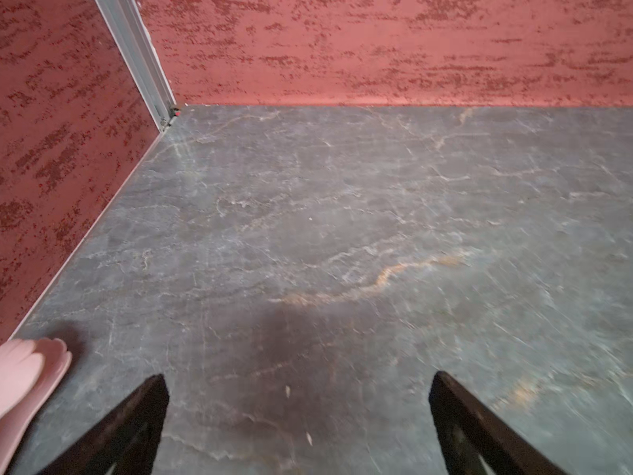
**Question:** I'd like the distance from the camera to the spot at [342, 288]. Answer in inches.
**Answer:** approximately 9.1 inches

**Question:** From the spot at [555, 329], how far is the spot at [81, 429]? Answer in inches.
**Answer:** approximately 13.5 inches

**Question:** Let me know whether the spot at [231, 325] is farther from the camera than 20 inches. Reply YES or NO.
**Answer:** NO

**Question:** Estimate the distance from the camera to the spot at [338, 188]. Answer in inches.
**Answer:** approximately 11.9 inches

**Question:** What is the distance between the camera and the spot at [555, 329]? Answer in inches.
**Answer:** approximately 8.3 inches

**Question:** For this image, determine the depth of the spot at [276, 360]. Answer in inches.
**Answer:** approximately 7.8 inches

